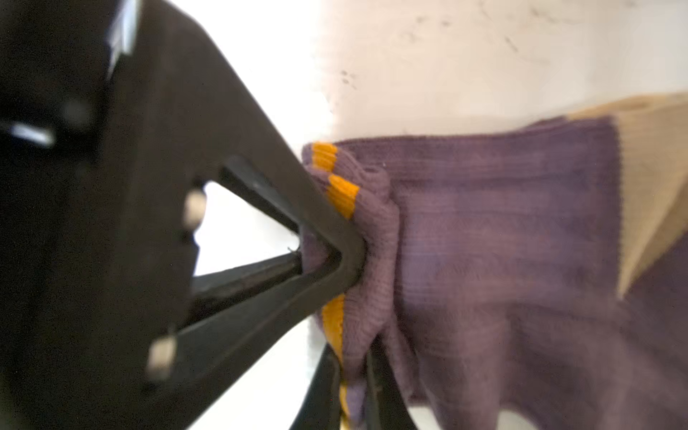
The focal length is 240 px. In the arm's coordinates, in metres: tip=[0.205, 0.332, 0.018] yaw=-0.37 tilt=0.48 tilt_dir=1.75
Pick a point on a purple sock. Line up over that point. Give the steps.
Purple sock: at (502, 223)
Spot straight below the gripper: (349, 346)
Offset right in the image ~ 0.054 m
Offset up in the image ~ 0.046 m
Image right, in the arm's axes = (cos(yaw), sin(yaw)) = (cos(-0.37), sin(-0.37)) = (0.932, -0.362)
Image up, in the arm's axes = (-sin(yaw), cos(yaw)) = (0.362, 0.932)
Move = offset right * image right + offset up * image up = 0.054 * (0.932, -0.362) + 0.046 * (0.362, 0.932) = (0.067, 0.023) m
Target = tip + move = (0.205, 0.332) + (0.067, 0.023) = (0.272, 0.355) m
Length of the move = sqrt(0.067**2 + 0.023**2) = 0.071 m
Lined up before moving (within 0.02 m)? 0.071 >= 0.02, so no
